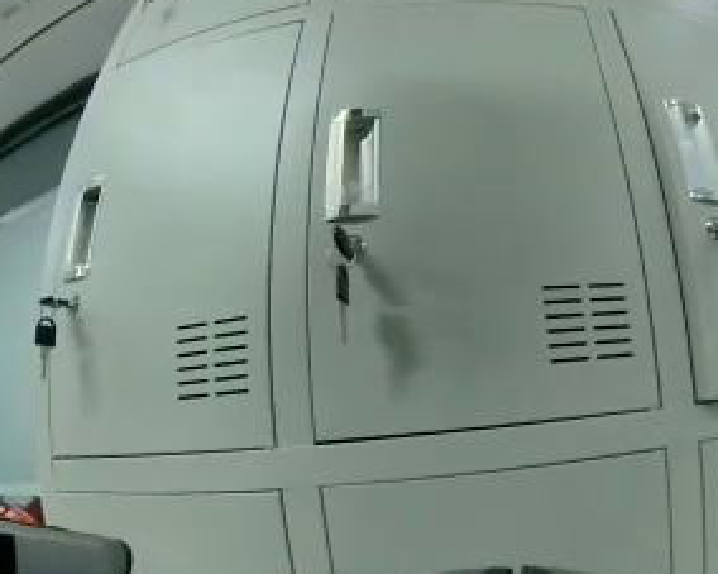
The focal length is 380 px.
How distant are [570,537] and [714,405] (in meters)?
0.157

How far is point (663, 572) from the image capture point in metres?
0.165

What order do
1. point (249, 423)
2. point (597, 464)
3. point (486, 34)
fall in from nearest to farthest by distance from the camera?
point (597, 464) → point (249, 423) → point (486, 34)

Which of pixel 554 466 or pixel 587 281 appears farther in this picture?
pixel 587 281

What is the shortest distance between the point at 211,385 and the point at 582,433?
284 millimetres

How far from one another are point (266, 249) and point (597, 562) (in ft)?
1.151

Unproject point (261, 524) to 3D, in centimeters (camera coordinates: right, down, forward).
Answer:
(-8.4, 16.9, 26.3)

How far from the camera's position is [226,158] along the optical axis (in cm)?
36.8

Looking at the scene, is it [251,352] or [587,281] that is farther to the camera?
[251,352]

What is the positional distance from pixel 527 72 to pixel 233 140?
26.9 cm

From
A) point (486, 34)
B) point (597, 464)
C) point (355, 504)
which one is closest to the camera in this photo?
point (597, 464)

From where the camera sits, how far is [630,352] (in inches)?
8.86

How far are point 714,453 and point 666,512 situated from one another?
63 mm

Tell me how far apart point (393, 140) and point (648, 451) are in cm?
32.2

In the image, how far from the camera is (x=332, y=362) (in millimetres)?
283

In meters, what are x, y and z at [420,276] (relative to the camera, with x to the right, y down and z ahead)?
(0.044, -0.008, 0.284)

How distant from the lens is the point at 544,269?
0.261m

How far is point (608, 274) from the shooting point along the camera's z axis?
247mm

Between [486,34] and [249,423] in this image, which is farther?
[486,34]

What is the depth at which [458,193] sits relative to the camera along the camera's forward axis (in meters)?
0.297

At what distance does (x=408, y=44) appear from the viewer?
1.188 ft

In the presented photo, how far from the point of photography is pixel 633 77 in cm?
29.9

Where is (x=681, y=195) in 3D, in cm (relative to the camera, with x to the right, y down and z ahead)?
(25.8, -9.5, 25.0)
